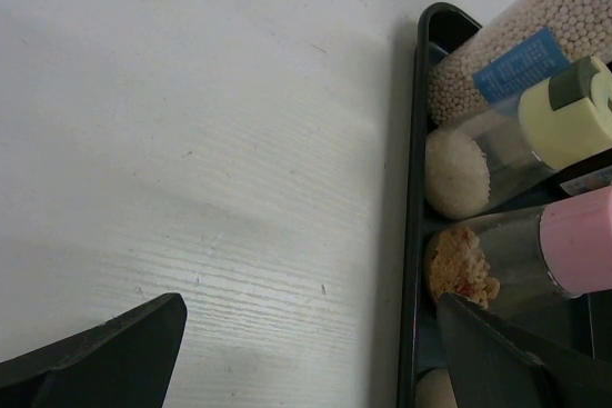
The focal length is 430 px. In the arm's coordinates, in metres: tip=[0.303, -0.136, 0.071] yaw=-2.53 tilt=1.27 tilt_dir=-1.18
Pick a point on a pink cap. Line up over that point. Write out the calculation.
Pink cap: at (599, 235)
Where the gripper would land: (238, 327)
Gap right in the image ≈ 0.121 m
Gap up in the image ≈ 0.035 m
Image right, in the arm's axes = (cos(yaw), sin(yaw)) = (cos(-2.53), sin(-2.53)) = (-0.819, -0.574)
Image up, in the arm's axes = (-sin(yaw), cos(yaw)) = (0.574, -0.819)
Move = gap right × image right + gap up × image up = 0.121 × (-0.819, -0.574) + 0.035 × (0.574, -0.819) = (-0.079, -0.098) m
Goal = tip + move = (0.303, -0.136) + (-0.079, -0.098) = (0.224, -0.234) m
Distance to move = √((-0.079)² + (-0.098)²) = 0.126 m
Lined up before the move (within 0.02 m)? 0.126 ≥ 0.02, so no
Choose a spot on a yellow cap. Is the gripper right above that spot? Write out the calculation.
Yellow cap: at (573, 116)
Where the gripper would land: (238, 327)
Gap right in the image ≈ 0.118 m
Gap up in the image ≈ 0.095 m
Image right, in the arm's axes = (cos(yaw), sin(yaw)) = (cos(-2.53), sin(-2.53)) = (-0.819, -0.574)
Image up, in the arm's axes = (-sin(yaw), cos(yaw)) = (0.574, -0.819)
Move = gap right × image right + gap up × image up = 0.118 × (-0.819, -0.574) + 0.095 × (0.574, -0.819) = (-0.042, -0.146) m
Goal = tip + move = (0.303, -0.136) + (-0.042, -0.146) = (0.261, -0.282) m
Distance to move = √((-0.042)² + (-0.146)²) = 0.152 m
Lined up (within 0.02 m)? 0.152 ≥ 0.02, so no
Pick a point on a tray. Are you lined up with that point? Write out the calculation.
Tray: at (591, 324)
Where the gripper would land: (238, 327)
Gap right in the image ≈ 0.312 m
Gap up in the image ≈ 0.025 m
Image right, in the arm's axes = (cos(yaw), sin(yaw)) = (cos(-2.53), sin(-2.53)) = (-0.819, -0.574)
Image up, in the arm's axes = (-sin(yaw), cos(yaw)) = (0.574, -0.819)
Move = gap right × image right + gap up × image up = 0.312 × (-0.819, -0.574) + 0.025 × (0.574, -0.819) = (-0.241, -0.200) m
Goal = tip + move = (0.303, -0.136) + (-0.241, -0.200) = (0.062, -0.336) m
Distance to move = √((-0.241)² + (-0.200)²) = 0.313 m
Lined up (within 0.02 m)? 0.313 ≥ 0.02, so no
